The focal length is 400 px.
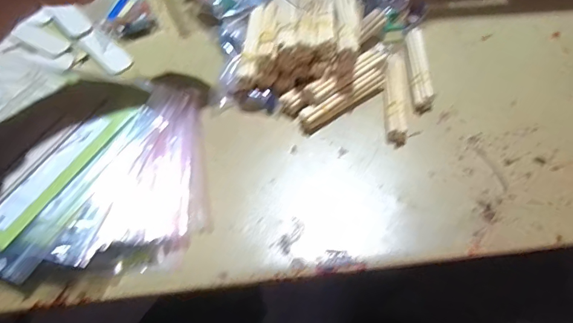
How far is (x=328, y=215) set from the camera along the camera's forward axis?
357 mm

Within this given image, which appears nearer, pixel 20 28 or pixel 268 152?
pixel 268 152

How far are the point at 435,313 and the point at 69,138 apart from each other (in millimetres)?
582

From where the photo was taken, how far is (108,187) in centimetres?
33.6

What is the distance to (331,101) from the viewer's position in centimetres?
39.9

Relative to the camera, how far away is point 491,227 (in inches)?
13.39

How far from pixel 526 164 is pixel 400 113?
0.135 metres

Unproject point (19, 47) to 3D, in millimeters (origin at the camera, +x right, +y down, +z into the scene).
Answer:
(-297, -129, 484)

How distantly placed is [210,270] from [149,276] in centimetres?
4.9

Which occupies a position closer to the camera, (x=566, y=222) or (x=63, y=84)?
(x=566, y=222)

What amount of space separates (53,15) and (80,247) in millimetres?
323

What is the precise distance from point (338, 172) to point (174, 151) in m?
0.153

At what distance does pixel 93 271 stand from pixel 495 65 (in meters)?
0.455

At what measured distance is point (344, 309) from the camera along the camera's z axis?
0.788 m

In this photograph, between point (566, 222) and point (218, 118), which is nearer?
point (566, 222)

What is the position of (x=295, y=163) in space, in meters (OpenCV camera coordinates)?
(0.010, 0.001, 0.387)

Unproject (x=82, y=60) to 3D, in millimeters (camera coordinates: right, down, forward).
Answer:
(-222, -112, 466)

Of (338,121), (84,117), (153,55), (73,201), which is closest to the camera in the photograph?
(73,201)

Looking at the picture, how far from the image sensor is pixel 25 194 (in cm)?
33.1

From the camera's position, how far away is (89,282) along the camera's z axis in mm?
345

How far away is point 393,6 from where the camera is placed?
46.2 centimetres

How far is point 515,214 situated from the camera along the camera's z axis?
0.343 metres

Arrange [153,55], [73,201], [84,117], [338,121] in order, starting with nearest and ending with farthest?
[73,201], [84,117], [338,121], [153,55]
